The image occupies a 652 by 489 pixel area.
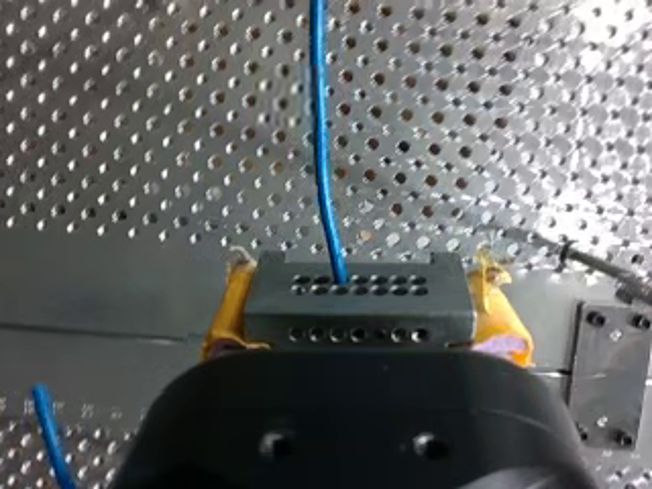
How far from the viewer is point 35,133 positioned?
40.2cm

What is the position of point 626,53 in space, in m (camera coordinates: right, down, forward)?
(0.188, -0.119, 0.375)

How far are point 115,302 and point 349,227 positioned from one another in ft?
0.541

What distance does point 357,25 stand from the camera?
0.382 m

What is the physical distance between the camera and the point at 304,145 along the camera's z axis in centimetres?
39.5

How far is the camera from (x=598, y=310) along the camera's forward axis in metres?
0.394

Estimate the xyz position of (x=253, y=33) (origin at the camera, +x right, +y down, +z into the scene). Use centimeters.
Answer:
(-4.5, -13.2, 38.7)

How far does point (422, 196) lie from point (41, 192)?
0.249m

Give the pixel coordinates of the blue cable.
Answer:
[322, 153]

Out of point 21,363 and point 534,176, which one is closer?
point 534,176

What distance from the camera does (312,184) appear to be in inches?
15.68

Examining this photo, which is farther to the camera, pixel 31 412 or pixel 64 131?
pixel 31 412

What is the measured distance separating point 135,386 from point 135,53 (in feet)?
0.718

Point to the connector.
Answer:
(355,298)

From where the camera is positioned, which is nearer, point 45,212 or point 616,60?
point 616,60

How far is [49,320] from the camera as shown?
0.421 metres

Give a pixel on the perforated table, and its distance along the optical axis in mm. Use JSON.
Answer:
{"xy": [80, 123], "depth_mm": 400}

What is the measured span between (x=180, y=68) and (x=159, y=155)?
5.7 cm

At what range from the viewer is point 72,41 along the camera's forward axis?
1.286ft

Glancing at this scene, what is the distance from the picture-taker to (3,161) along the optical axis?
406 mm
